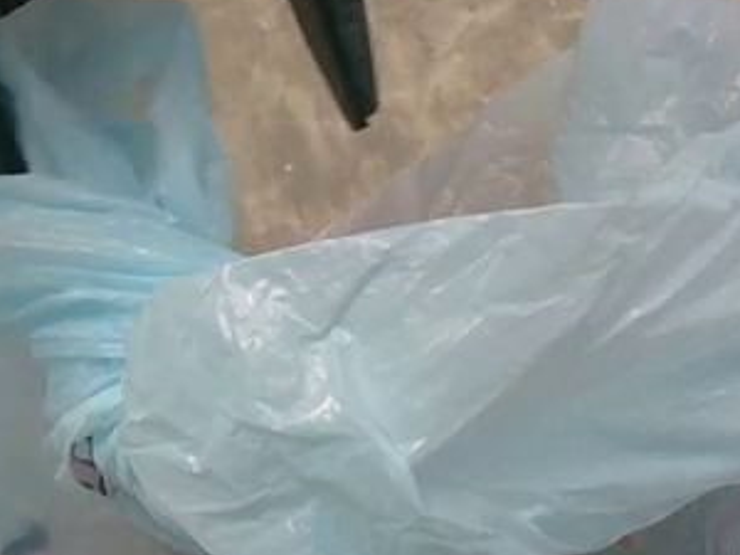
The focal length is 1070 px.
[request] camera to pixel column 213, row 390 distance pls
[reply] Approximately 10.6 centimetres
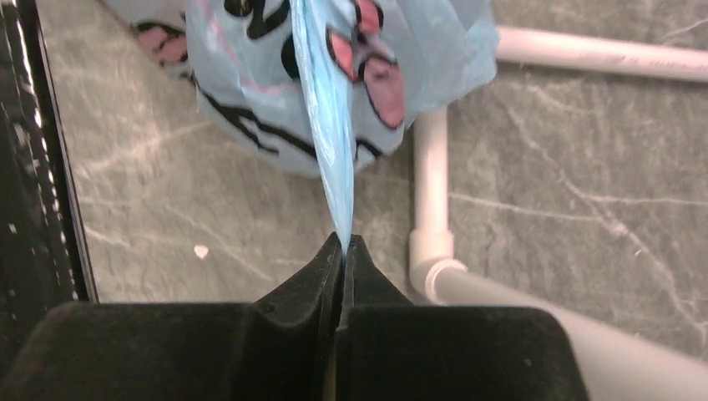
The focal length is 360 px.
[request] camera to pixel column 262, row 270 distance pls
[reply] Approximately 27.2 centimetres
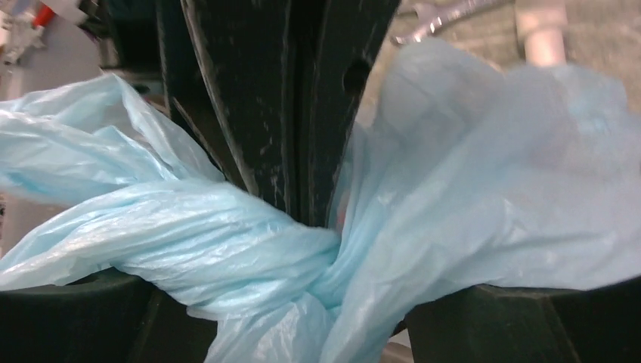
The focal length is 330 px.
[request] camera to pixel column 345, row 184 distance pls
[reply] Approximately 10.3 centimetres
